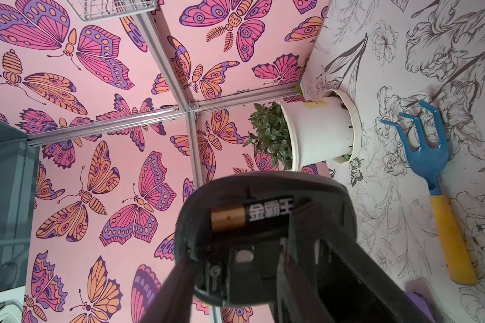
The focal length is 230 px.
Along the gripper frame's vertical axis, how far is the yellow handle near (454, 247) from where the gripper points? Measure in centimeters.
Down by 15.7 centimeters.

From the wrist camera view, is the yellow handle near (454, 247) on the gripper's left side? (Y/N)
N.

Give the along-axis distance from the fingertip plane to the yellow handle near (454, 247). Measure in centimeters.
~13.7 centimeters.

